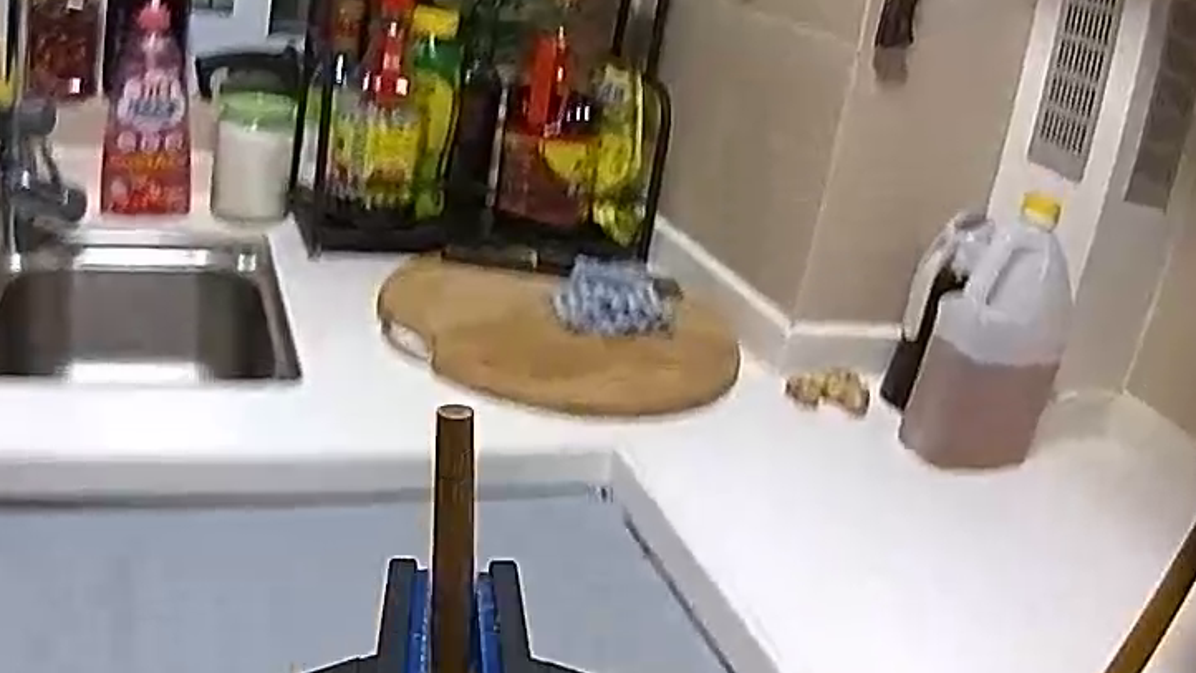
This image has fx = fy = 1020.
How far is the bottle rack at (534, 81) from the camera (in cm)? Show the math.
Physical size ≈ 41.1 cm
Opposite edges: (304, 57), (666, 95)
Apparent size = √((666 - 304)² + (95 - 57)²) = 364 px
Distance = focal length · physical size / apparent size = 1020 · 41.1 / 364 = 115.2 cm
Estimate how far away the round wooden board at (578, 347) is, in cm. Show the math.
Physical size ≈ 33.1 cm
Opposite edges: (380, 316), (737, 372)
Apparent size = √((737 - 380)² + (372 - 316)²) = 361 px
Distance = focal length · physical size / apparent size = 1020 · 33.1 / 361 = 93.5 cm
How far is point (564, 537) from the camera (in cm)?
73.1
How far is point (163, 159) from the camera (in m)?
1.101
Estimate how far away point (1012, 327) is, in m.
0.770
